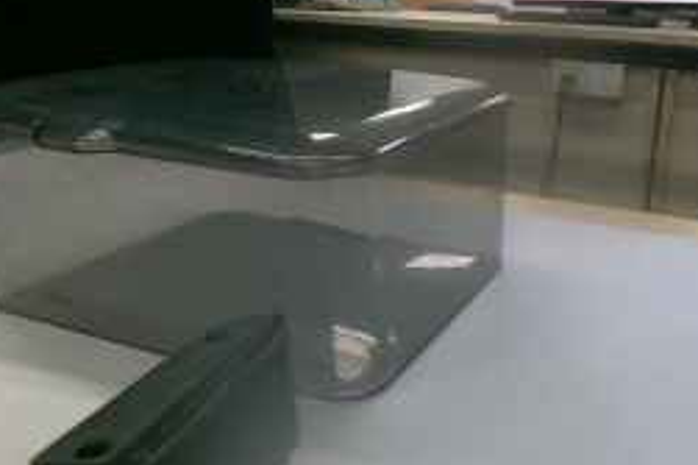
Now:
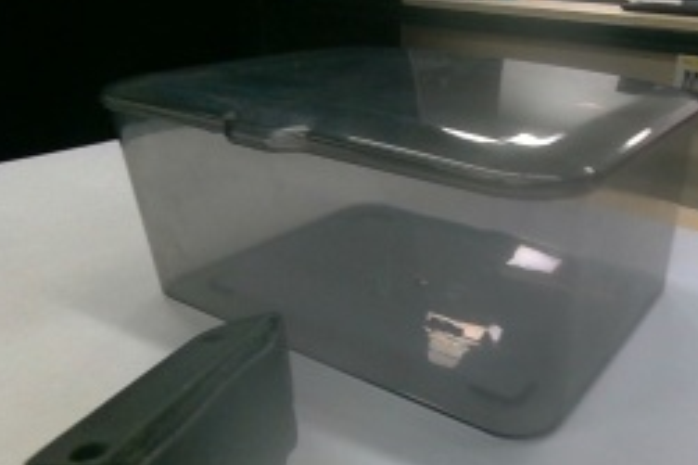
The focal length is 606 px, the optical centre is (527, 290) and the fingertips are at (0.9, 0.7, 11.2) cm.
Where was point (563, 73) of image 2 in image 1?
[399, 76]
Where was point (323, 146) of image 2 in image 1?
[132, 145]
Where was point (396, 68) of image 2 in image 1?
[219, 75]
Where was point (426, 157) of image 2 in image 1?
[222, 148]
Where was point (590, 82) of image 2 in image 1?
[412, 80]
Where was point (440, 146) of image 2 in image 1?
[239, 138]
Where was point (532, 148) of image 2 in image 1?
[323, 135]
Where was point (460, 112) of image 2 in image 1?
[268, 109]
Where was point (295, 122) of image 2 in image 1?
[103, 125]
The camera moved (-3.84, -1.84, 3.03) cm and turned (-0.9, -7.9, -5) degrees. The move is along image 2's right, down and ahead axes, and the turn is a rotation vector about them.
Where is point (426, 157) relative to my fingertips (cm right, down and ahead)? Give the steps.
Match in image 1: (222, 148)
Lens distortion: small
Without the rotation = (222, 148) rotated by (0.9, 7.9, 5) degrees = (332, 125)
Shift in x = 332 − 426 = -94 px
Pixels from centre = 332 − 527 = -195 px
Depth = (focal length × move right − pixels from centre × move ahead) / shift = (606 × (-3.84) − (-195) × 3.03) / (-94) = (-2327.04 − (-590.85)) / (-94) = -1736.19 / (-94) = 18.5 cm
Right of the camera = (x − centre x) × depth / focal length = (426 − 527) × 18.5 / 606 = -3.1 cm
Down from the camera = (y − centre y) × depth / focal length = (157 − 290) × 18.5 / 606 = -4.1 cm
Offset = (right, down, depth) − fingertips = (-3.1, -4.1, 18.5) − (0.9, 0.7, 11.2) = (-4.0, -4.8, 7.3) cm
Would closing now pinch that exact spot? no
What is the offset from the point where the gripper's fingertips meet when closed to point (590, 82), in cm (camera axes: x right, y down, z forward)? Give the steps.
Match in image 1: (412, 80)
Lens distortion: small
Without the rotation = (412, 80) rotated by (0.9, 7.9, 5) degrees = (515, 67)
Shift in x = 515 − 590 = -75 px
Pixels from centre = 515 − 527 = -12 px
Depth = (focal length × move right − pixels from centre × move ahead) / shift = (606 × (-3.84) − (-12) × 3.03) / (-75) = (-2327.04 − (-36.36)) / (-75) = -2290.68 / (-75) = 30.5 cm
Right of the camera = (x − centre x) × depth / focal length = (590 − 527) × 30.5 / 606 = 3.2 cm
Down from the camera = (y − centre y) × depth / focal length = (82 − 290) × 30.5 / 606 = -10.5 cm
Offset = (right, down, depth) − fingertips = (3.2, -10.5, 30.5) − (0.9, 0.7, 11.2) = (2.3, -11.2, 19.3) cm
Would closing now pinch that exact spot? no
